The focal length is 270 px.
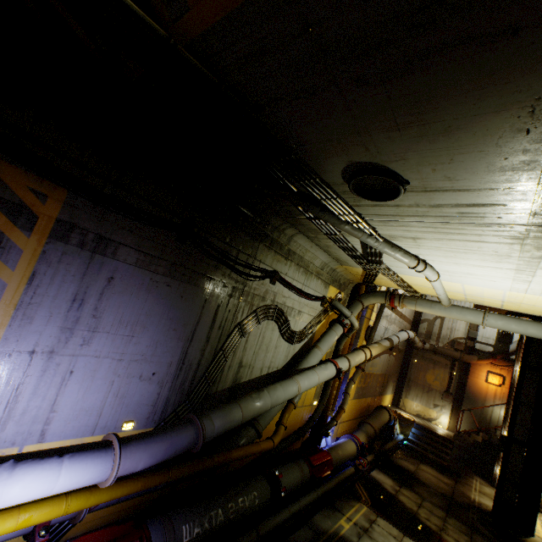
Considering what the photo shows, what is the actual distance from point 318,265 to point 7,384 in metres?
7.68

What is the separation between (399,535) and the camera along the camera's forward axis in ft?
25.4

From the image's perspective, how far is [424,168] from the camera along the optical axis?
3336mm

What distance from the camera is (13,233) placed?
3.49 metres

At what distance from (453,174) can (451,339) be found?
19.4m

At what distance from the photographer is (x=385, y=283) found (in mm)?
9992

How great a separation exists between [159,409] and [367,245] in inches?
223

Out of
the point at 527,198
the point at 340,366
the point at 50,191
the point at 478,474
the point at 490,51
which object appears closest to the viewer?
the point at 490,51

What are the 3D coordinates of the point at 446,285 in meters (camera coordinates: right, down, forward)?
(5.07, 0.43, 7.82)

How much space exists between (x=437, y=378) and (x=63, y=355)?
21.3 meters

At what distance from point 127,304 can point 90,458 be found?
2.20 meters

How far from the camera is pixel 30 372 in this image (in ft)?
12.6

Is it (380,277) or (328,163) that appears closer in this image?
(328,163)

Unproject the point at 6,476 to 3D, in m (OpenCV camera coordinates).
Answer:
(-2.83, 2.20, 2.90)

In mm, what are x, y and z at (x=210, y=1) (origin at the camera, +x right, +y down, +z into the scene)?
(-498, -2220, 2230)

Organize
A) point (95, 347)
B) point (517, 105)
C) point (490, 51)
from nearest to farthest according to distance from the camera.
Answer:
point (490, 51), point (517, 105), point (95, 347)

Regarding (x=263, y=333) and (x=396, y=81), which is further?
(x=263, y=333)

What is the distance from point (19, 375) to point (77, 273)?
1552 millimetres

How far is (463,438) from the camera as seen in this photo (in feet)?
50.3

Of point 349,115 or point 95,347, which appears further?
point 95,347

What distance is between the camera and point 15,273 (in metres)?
3.56

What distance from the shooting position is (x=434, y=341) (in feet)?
63.1

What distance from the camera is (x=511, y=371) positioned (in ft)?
53.9
